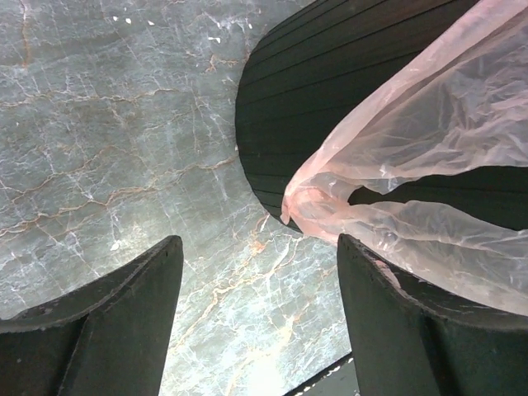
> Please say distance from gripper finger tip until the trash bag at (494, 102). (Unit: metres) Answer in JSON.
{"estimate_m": 0.096}
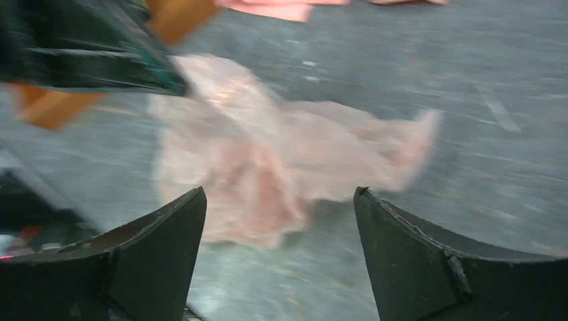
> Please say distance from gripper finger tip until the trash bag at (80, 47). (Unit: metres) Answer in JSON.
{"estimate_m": 0.138}
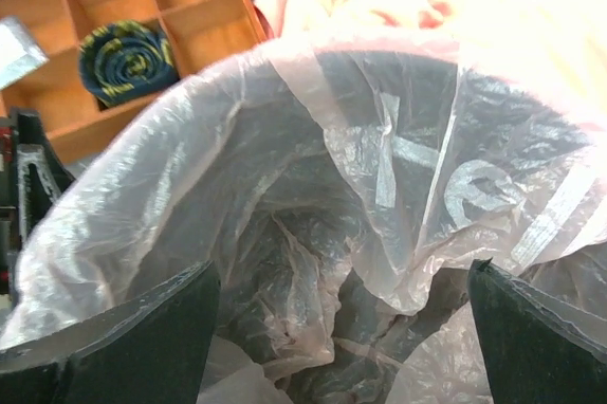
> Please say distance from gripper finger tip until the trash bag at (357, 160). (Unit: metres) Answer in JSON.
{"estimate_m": 0.077}
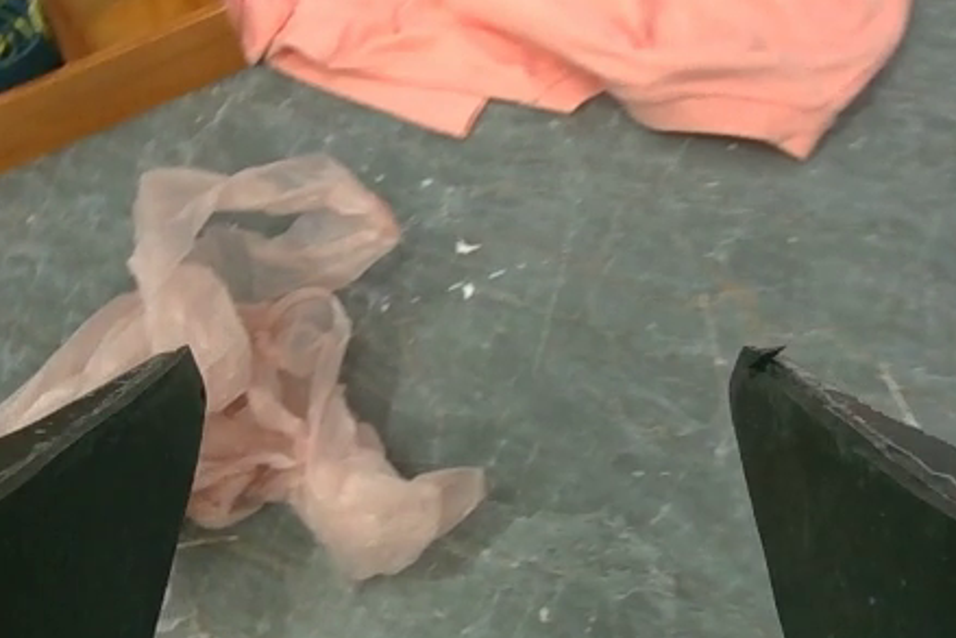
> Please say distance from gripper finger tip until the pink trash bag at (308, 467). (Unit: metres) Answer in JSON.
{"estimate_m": 0.236}
